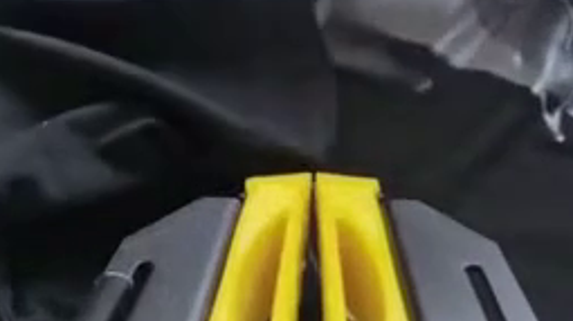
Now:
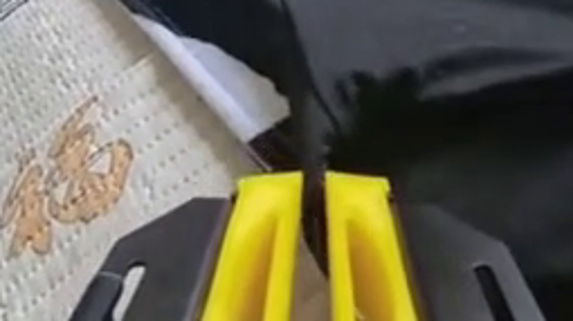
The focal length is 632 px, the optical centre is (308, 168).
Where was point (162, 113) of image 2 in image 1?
out of view
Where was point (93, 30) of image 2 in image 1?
out of view
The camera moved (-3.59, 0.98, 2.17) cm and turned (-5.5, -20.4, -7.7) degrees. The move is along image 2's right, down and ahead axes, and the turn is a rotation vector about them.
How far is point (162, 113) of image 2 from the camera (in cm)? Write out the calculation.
Same point in image 1: out of view, so can't triangulate
Estimated depth ≈ 30.4 cm
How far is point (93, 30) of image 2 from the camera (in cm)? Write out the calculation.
Same point in image 1: out of view, so can't triangulate
Estimated depth ≈ 36.9 cm
